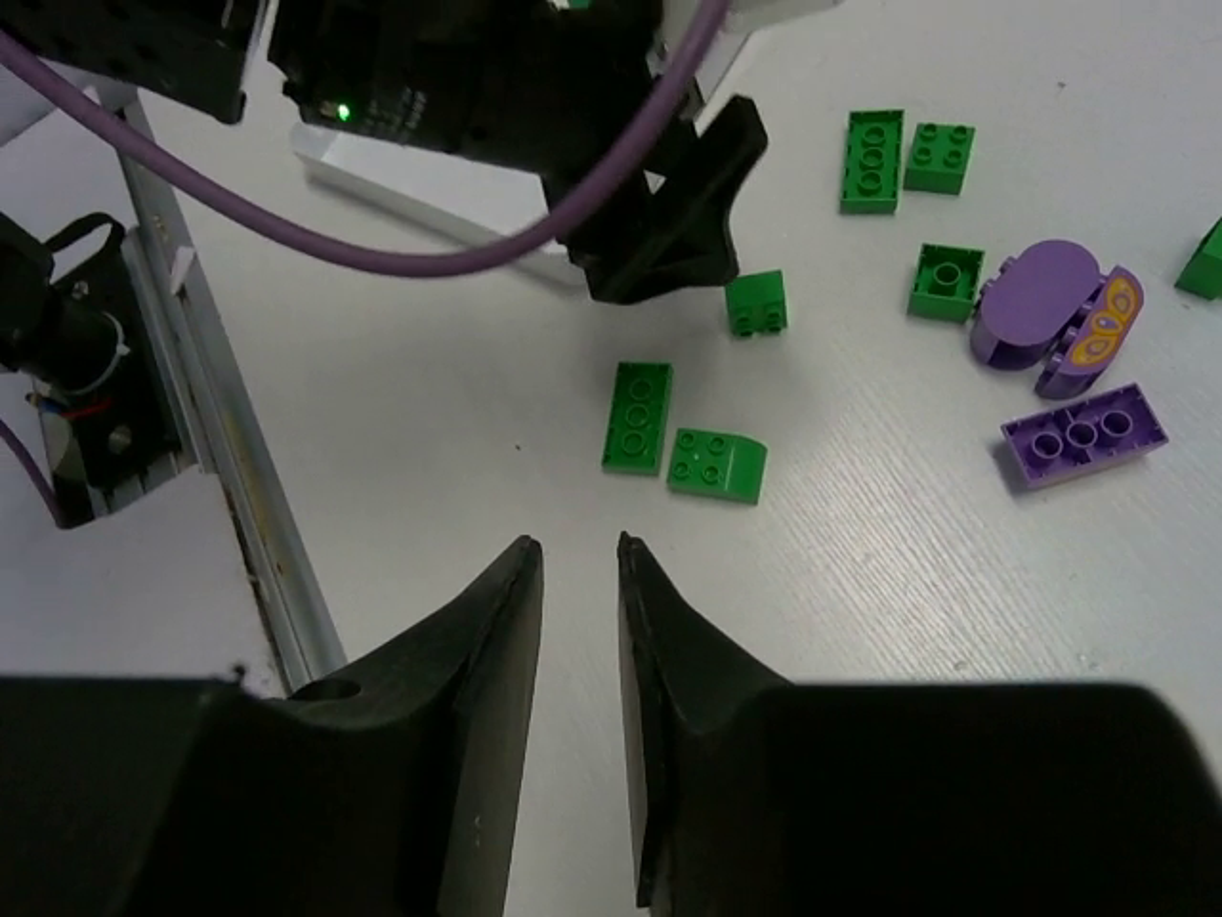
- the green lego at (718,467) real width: 33 millimetres
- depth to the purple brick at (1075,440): 364 millimetres
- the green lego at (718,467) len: 48 millimetres
